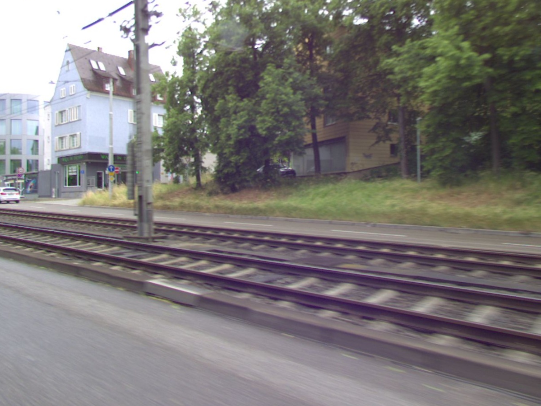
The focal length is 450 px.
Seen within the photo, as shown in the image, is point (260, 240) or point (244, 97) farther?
point (244, 97)

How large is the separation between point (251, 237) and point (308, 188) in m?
14.8

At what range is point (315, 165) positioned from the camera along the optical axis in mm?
38951

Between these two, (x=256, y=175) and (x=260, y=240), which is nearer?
(x=260, y=240)

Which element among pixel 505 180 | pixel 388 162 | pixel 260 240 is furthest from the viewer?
pixel 388 162

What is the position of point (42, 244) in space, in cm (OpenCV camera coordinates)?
(-623, 109, 1230)

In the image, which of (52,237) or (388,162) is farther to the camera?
(388,162)

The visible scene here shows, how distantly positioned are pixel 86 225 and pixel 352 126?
22.3 m

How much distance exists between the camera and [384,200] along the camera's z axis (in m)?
21.8

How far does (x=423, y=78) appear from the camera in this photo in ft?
67.5

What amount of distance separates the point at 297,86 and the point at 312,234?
596 inches

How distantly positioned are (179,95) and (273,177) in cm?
1064

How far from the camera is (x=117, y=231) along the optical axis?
631 inches

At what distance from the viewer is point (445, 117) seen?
2129 centimetres

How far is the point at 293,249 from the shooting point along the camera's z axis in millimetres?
10899

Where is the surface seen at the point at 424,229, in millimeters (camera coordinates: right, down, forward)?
(6043, 982, 17754)

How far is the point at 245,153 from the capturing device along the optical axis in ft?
88.5

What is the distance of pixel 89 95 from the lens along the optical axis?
49.1 metres

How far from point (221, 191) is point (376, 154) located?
13015mm

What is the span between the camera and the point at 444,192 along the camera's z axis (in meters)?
20.8

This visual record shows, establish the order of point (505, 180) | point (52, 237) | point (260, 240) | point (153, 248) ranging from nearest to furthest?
point (153, 248) < point (260, 240) < point (52, 237) < point (505, 180)

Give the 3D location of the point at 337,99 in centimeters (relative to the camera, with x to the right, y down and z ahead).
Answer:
(486, -732, 3253)

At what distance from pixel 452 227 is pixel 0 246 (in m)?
14.9
